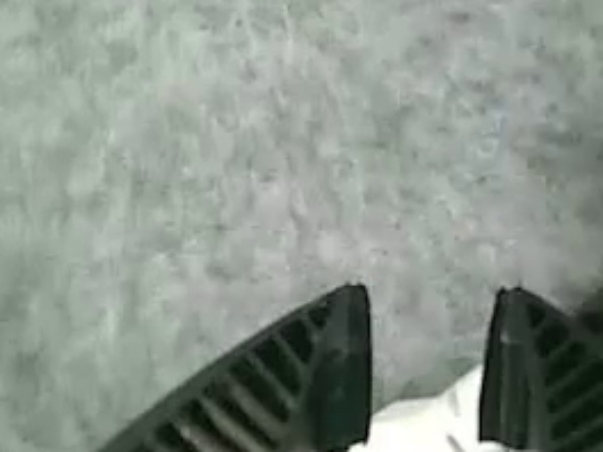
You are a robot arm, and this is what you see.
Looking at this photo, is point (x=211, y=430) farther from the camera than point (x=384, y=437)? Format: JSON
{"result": false}
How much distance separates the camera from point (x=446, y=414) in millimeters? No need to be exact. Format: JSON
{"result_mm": 154}
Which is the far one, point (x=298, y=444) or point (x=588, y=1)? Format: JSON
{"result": "point (x=588, y=1)"}
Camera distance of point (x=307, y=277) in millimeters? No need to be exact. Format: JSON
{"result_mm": 176}
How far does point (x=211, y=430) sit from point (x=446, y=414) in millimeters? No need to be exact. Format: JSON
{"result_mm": 58}
